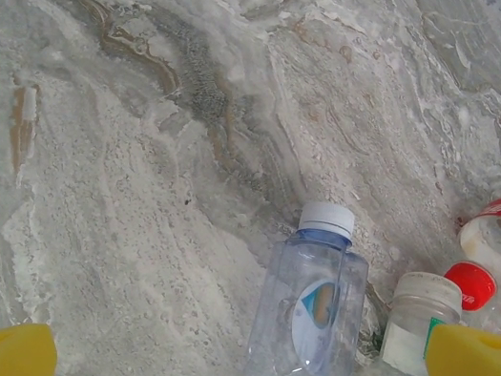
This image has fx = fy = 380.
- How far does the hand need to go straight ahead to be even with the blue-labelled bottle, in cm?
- 9.9 centimeters
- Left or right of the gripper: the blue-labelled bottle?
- right
